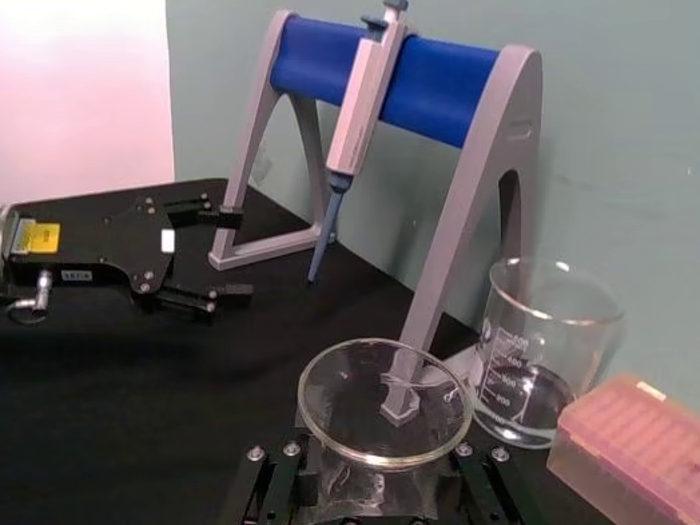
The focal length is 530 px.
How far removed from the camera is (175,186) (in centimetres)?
79.8

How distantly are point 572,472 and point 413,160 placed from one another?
32.5 cm

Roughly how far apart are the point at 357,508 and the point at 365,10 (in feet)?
1.735

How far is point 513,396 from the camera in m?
0.381

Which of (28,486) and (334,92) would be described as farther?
(334,92)

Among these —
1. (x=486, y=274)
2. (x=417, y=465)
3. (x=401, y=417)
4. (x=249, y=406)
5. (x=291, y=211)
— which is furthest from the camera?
(x=291, y=211)

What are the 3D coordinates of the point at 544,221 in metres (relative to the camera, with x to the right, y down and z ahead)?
(0.164, -0.035, 0.444)

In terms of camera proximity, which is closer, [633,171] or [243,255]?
[633,171]

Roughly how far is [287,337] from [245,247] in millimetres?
165

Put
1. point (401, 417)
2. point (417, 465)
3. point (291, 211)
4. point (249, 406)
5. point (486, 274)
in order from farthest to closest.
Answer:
point (291, 211) > point (486, 274) > point (249, 406) > point (401, 417) > point (417, 465)

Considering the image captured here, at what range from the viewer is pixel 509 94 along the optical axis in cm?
32.7

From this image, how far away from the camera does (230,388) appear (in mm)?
421

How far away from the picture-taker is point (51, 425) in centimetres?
36.8

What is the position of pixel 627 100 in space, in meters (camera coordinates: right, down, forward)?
(0.198, -0.116, 0.369)

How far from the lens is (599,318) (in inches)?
14.73

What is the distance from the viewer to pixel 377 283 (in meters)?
0.599

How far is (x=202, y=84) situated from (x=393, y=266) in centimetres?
53.3

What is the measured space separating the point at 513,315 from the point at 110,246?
272mm

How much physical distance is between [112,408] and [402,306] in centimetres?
29.3

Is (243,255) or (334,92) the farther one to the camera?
(243,255)

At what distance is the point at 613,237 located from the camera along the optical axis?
400mm

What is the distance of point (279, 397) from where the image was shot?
41.7 centimetres

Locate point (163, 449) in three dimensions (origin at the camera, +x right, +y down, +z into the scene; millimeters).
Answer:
(-127, 127, 360)
